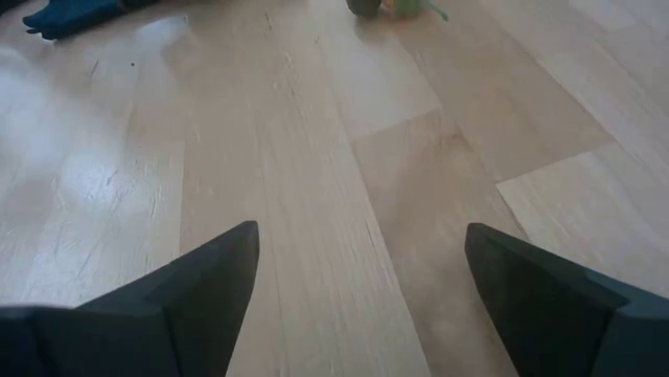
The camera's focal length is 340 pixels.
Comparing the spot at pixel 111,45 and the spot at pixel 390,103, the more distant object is the spot at pixel 111,45.
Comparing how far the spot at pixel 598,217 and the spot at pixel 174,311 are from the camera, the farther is the spot at pixel 598,217.
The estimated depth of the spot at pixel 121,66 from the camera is 0.28 meters.
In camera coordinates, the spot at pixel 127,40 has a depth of 0.31 meters.
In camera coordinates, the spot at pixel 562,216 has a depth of 0.12 meters.
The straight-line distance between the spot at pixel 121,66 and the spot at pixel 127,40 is 0.04 meters.
